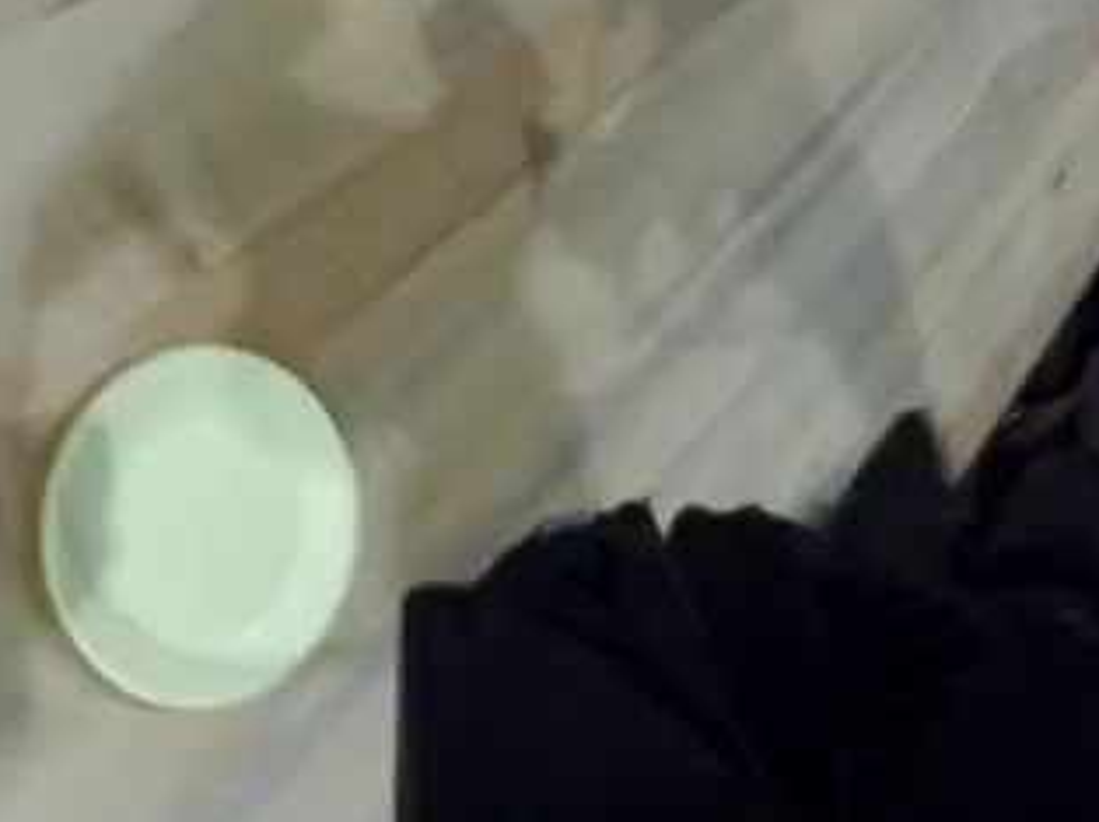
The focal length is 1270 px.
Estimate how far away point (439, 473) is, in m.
0.477
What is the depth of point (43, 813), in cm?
37.6
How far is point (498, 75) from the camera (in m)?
0.500
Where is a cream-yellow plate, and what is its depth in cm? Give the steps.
Pixel: (197, 519)
Opposite edges: (199, 348), (199, 708)
Apparent span = 708 - 348 = 360 px
Real span ≈ 11.5 cm
Distance = focal length × real span / apparent span = 1270 × 11.5 / 360 = 40.6 cm
